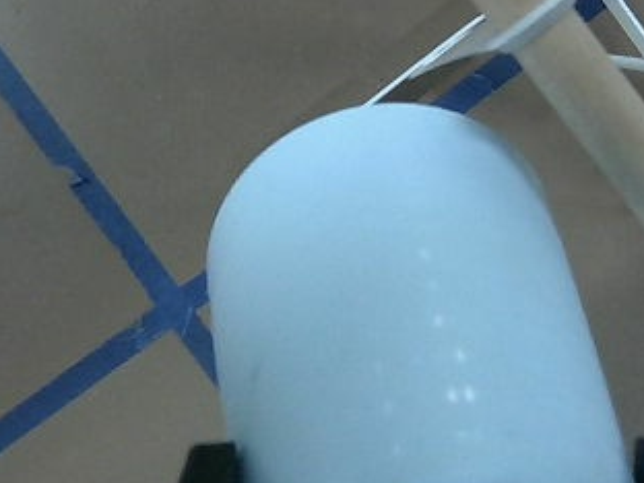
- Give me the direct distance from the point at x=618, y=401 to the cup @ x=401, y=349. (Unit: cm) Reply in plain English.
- The 3D distance between the point at x=618, y=401 and the cup @ x=401, y=349 comes to 27.4 cm.
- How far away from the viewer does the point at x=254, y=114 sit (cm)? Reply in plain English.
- Relative to the camera, the point at x=254, y=114 sits at a depth of 37.9 cm.
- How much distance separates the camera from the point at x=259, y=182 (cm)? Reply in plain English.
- Along the camera's viewing axis, the point at x=259, y=182 is 18.0 cm out.
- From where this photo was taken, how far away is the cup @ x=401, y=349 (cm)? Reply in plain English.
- The cup @ x=401, y=349 appears at a camera distance of 14.5 cm.
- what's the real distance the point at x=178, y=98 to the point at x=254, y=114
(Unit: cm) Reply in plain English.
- The real-world distance between the point at x=178, y=98 and the point at x=254, y=114 is approximately 3.1 cm.
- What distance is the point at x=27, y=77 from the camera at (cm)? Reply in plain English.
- Along the camera's viewing axis, the point at x=27, y=77 is 37.8 cm out.
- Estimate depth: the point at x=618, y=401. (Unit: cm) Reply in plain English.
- Along the camera's viewing axis, the point at x=618, y=401 is 39.2 cm out.
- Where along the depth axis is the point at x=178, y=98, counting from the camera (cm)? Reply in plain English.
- The distance from the camera to the point at x=178, y=98 is 37.9 cm.
